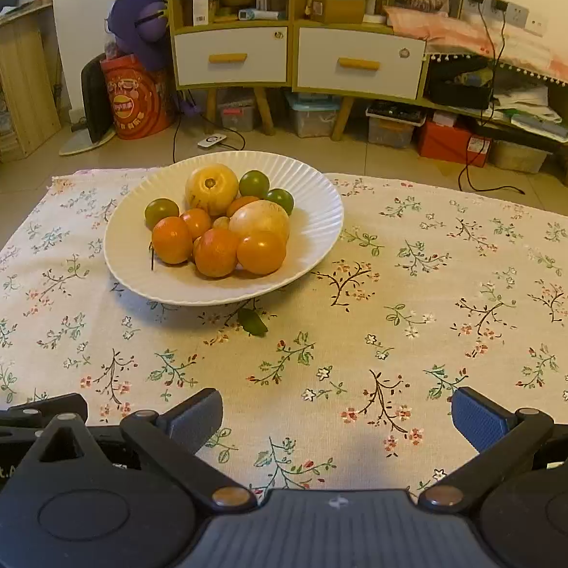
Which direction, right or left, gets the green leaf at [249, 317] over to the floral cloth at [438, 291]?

right

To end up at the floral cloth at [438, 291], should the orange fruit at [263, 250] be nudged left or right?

right

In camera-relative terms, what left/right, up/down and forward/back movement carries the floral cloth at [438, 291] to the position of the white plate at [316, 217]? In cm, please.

10.2 cm left, then 6.4 cm up, then 0.8 cm forward

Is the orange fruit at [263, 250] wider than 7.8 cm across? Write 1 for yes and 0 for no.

0

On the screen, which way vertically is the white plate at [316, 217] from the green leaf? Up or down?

up

